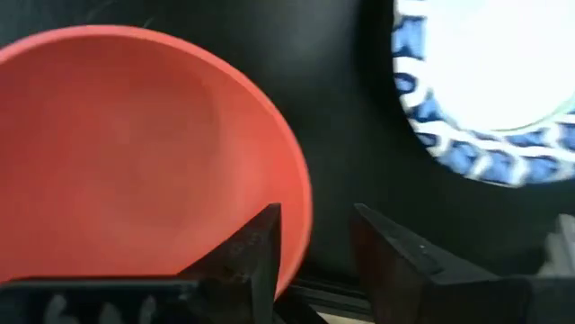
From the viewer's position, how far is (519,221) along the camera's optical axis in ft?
0.828

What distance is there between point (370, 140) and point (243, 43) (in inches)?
4.31

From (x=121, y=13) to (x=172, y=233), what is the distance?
0.140m

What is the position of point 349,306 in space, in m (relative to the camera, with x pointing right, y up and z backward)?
(0.052, -0.122, -0.250)

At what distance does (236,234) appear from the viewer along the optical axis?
0.078 meters

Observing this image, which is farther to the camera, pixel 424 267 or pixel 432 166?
pixel 432 166

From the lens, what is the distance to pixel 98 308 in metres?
0.036

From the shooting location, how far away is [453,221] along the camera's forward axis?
245 millimetres

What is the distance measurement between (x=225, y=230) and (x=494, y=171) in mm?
180

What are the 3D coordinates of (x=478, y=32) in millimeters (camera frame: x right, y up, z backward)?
(123, 86, -189)

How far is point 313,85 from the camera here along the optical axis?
193 mm

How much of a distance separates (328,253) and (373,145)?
0.097 meters

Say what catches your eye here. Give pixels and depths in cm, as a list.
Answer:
- red bowl [135,154]: 18.3 cm
- white dishes [486,81]: 19.9 cm

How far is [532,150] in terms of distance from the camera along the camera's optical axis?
0.627ft

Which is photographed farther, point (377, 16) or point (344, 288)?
point (344, 288)

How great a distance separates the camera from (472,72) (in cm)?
19.6

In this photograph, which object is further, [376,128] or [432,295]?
[376,128]

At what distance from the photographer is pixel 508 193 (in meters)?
0.240
